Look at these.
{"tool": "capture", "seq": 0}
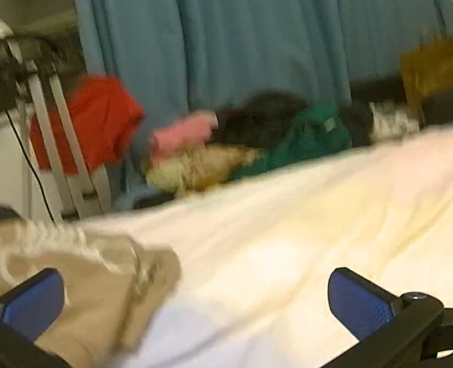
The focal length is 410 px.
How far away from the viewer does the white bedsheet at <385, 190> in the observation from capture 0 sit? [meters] 0.48
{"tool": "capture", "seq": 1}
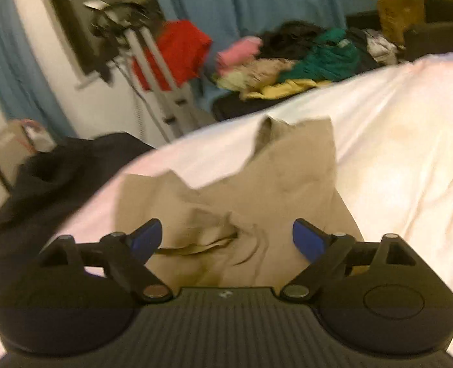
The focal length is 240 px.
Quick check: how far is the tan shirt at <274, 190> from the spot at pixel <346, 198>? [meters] 0.07
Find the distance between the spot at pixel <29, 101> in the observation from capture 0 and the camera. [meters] 1.05
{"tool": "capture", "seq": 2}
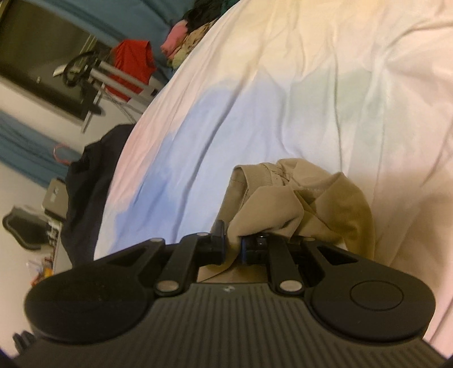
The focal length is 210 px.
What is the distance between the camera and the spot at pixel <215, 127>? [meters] 0.25
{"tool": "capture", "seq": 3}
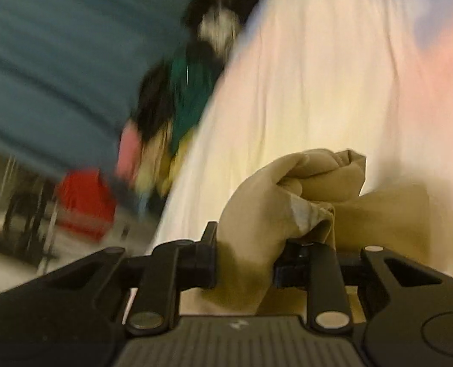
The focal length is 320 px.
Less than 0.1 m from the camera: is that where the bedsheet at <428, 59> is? No.
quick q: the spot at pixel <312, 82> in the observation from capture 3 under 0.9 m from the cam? Yes.
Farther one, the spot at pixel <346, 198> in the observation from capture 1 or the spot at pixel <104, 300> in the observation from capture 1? spot at pixel <346, 198> in the observation from capture 1
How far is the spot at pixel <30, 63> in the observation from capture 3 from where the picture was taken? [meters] 1.26
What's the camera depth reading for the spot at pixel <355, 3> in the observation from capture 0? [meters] 1.55
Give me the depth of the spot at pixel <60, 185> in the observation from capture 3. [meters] 1.21
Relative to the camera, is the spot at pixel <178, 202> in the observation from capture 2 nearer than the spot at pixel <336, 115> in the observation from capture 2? No.
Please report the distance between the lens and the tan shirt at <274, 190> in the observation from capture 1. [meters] 0.23
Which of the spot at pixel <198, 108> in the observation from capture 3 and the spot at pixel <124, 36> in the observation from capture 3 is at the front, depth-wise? spot at pixel <198, 108> in the observation from capture 3
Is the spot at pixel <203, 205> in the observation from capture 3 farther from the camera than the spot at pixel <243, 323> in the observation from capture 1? Yes.
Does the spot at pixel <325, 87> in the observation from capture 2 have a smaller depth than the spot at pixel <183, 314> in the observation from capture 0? Yes.
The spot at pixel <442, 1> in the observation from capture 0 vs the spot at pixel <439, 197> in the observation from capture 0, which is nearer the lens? spot at pixel <439, 197> in the observation from capture 0
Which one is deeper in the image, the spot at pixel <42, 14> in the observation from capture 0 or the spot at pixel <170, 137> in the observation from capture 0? spot at pixel <42, 14> in the observation from capture 0
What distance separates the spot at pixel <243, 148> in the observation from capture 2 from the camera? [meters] 0.21
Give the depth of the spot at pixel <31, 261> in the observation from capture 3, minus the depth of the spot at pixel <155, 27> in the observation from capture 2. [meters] 0.71
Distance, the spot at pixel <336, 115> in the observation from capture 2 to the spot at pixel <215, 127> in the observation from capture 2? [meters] 0.14
